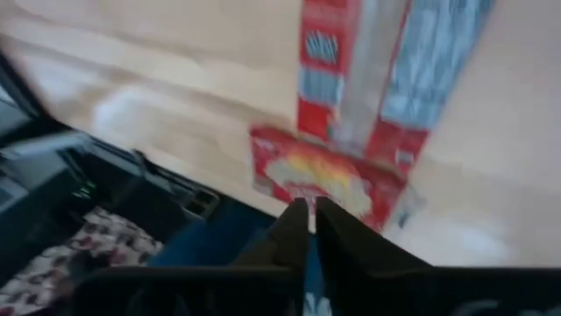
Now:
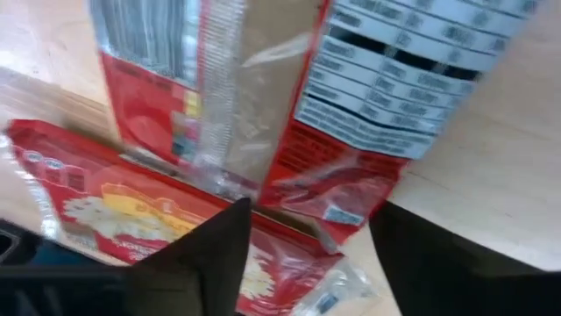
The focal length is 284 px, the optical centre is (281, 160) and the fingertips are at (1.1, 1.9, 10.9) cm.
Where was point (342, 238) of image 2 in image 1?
[405, 172]
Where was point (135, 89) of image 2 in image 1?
[312, 110]
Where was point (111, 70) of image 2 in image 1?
[303, 103]
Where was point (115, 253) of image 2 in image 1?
[282, 196]
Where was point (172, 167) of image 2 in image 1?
[323, 143]
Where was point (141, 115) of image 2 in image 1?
[312, 120]
